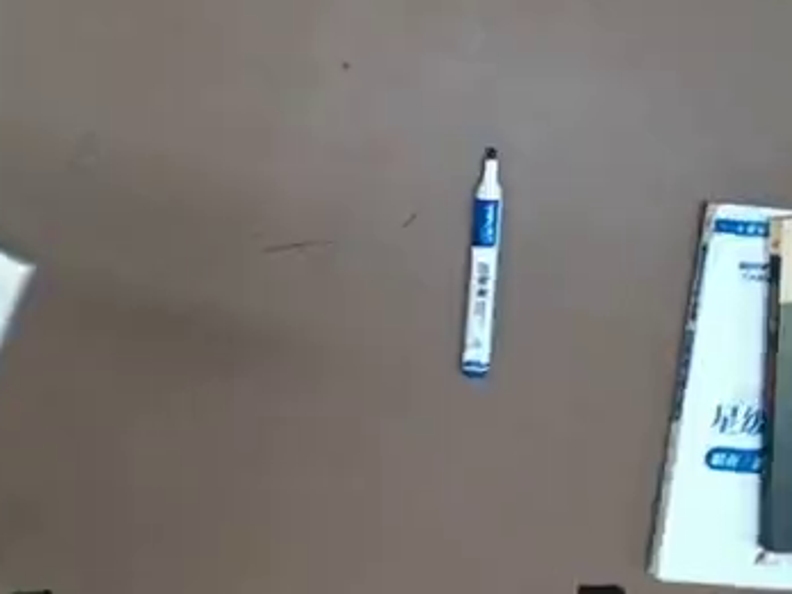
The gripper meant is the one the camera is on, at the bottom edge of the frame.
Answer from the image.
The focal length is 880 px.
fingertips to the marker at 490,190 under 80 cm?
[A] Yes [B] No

A

